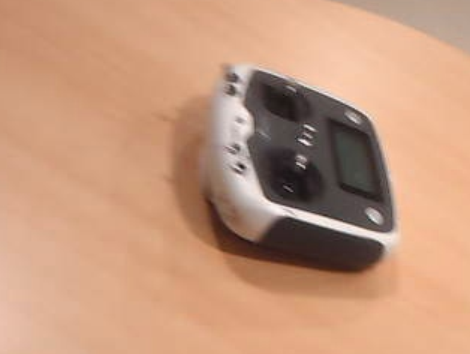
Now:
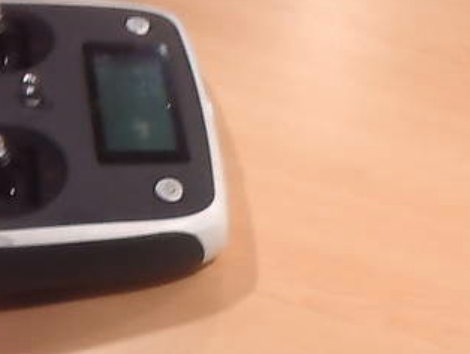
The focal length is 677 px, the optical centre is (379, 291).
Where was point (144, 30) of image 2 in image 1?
[358, 122]
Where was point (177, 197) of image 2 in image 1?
[377, 220]
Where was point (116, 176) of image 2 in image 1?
[347, 198]
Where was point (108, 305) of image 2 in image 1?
[312, 274]
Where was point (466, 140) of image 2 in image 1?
out of view
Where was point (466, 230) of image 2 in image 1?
out of view
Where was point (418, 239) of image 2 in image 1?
out of view
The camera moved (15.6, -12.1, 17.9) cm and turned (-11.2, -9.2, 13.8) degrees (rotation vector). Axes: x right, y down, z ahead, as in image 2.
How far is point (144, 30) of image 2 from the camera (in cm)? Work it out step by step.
Same point in image 1: (358, 122)
Lens distortion: small
With the camera's turn undone = (358, 122) rotated by (11.2, 9.2, -13.8) degrees = (409, -30)
Parallax in x = 409 − 144 = 265 px
Pixels from centre = 409 − 379 = 30 px
Depth = (focal length × move right − pixels from centre × move ahead) ÷ parallax = (677 × 15.6 − 30 × 17.9) ÷ 265 = (10561.2 − 537) ÷ 265 = 10024.2 ÷ 265 = 37.8 cm
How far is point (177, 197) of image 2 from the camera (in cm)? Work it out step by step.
Same point in image 1: (377, 220)
Lens distortion: small
With the camera's turn undone = (377, 220) rotated by (11.2, 9.2, -13.8) degrees = (454, 70)
Parallax in x = 454 − 177 = 277 px
Pixels from centre = 454 − 379 = 75 px
Depth = (focal length × move right − pixels from centre × move ahead) ÷ parallax = (677 × 15.6 − 75 × 17.9) ÷ 277 = (10561.2 − 1342.5) ÷ 277 = 9218.7 ÷ 277 = 33.3 cm
